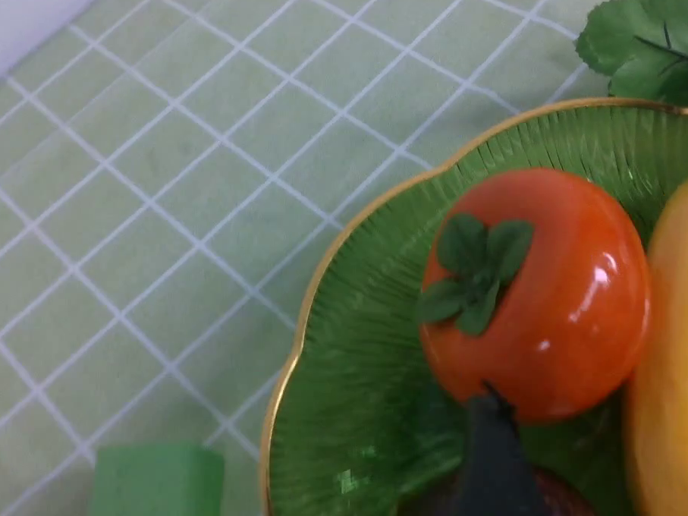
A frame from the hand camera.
What depth does the camera see point (530, 374) at, in millimetres?
Answer:
183 millimetres
please estimate depth for point (22, 206)
[millimetres]
Answer:
361 millimetres
What's the difference between how far point (186, 420) is and how far point (117, 507) is from the camera, in millimetres?
Answer:
48 millimetres
Tell me how much more distant point (173, 17) is than point (51, 414). [millimetres]
Answer:
114 millimetres
Give the 3D distance separating point (530, 374) and point (186, 420). [millimetres]
Answer:
153 millimetres
What distance separates point (345, 122) from the camera, in millimetres?
Answer:
341 millimetres
distance point (117, 507) and point (173, 17)
[millimetres]
Answer:
286 millimetres
